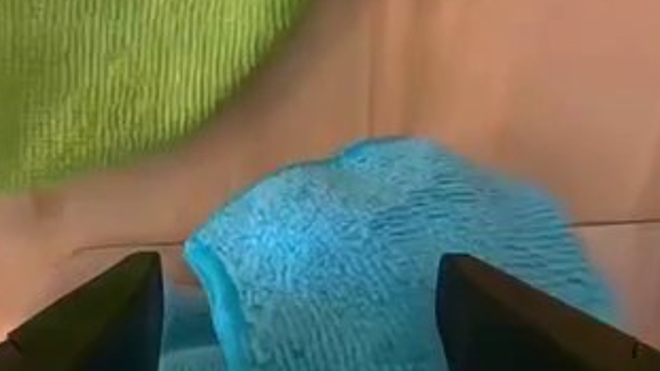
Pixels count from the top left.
From this vantage point, how far off is the spot at pixel <658, 270>?

approximately 21.9 cm

Check whether the distance from the camera to the spot at pixel <62, 77> is below 30 cm.

yes

which one is more distant the spot at pixel <529, 217> or the spot at pixel <412, 98>

the spot at pixel <412, 98>

